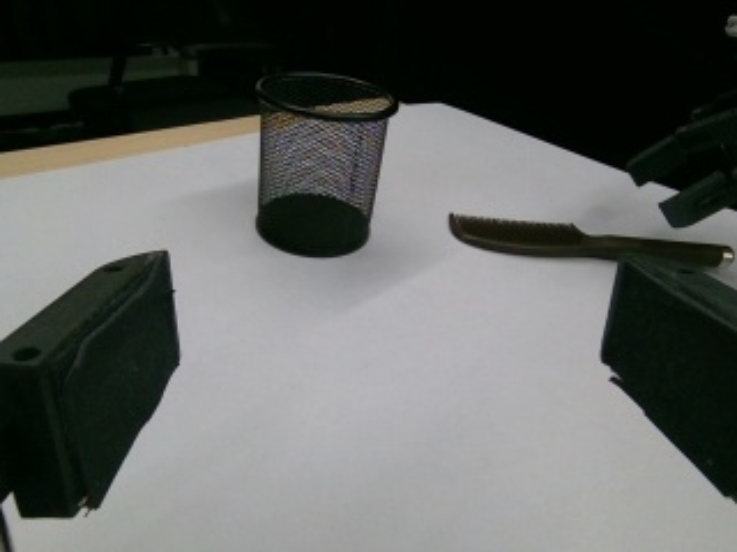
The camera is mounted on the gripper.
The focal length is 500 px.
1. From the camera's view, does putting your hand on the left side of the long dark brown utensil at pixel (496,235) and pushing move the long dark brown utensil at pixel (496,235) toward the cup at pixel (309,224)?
no
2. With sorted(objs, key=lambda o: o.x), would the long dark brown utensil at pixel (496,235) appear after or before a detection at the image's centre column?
after
